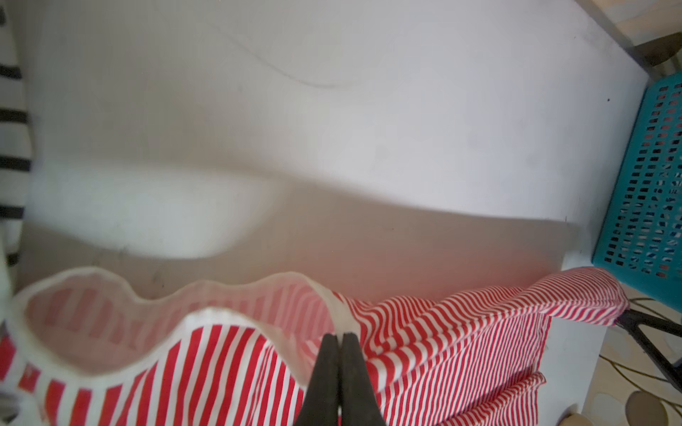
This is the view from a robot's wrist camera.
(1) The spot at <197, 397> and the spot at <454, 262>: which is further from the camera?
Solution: The spot at <454, 262>.
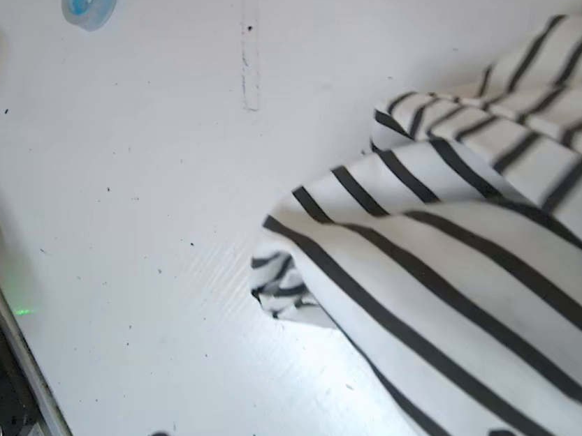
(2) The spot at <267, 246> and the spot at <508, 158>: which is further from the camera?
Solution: The spot at <267, 246>.
